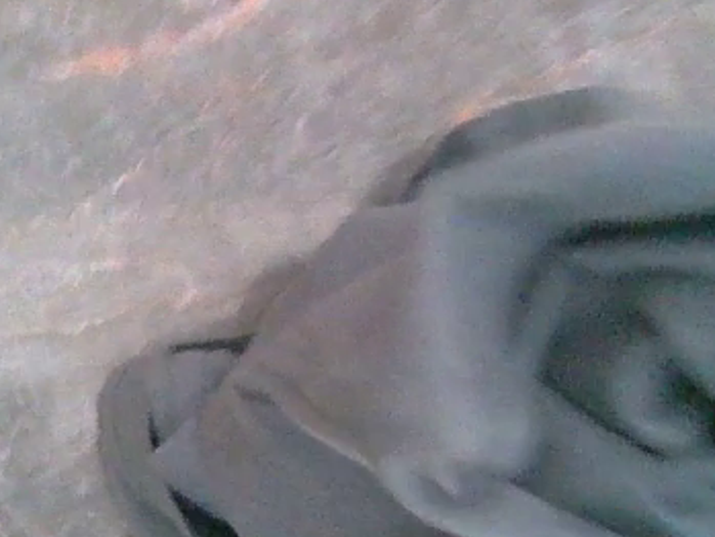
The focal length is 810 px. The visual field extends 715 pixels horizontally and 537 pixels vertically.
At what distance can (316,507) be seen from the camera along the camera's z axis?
21.6 cm

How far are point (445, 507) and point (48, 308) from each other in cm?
19.3

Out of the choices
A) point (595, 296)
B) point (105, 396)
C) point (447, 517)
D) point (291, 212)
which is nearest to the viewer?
point (447, 517)

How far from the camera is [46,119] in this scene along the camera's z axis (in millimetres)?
309

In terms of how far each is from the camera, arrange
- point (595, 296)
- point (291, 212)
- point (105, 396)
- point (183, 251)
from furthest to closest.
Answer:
point (291, 212) > point (183, 251) > point (105, 396) > point (595, 296)

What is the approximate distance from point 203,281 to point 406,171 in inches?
4.24

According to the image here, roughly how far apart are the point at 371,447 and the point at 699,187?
0.276ft

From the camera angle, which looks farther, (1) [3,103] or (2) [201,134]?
(2) [201,134]

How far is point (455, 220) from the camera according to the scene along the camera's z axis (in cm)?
17.9

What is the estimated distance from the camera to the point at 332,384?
19.3 cm

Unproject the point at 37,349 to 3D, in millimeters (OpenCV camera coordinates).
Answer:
(-119, 30, 293)

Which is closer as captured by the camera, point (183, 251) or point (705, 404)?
point (705, 404)

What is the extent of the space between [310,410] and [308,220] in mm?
157

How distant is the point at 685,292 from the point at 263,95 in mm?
220

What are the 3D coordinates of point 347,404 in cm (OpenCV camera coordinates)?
(-0.2, 3.2, 18.5)

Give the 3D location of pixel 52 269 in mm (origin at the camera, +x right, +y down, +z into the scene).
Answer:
(-116, 0, 300)

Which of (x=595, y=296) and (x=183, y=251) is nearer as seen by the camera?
(x=595, y=296)

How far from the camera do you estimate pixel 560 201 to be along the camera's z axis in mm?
174

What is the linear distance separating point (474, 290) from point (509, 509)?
1.85 inches

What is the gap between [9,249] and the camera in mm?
295

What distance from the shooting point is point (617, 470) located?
0.576 ft

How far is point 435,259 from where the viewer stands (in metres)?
0.18

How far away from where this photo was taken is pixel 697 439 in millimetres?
176
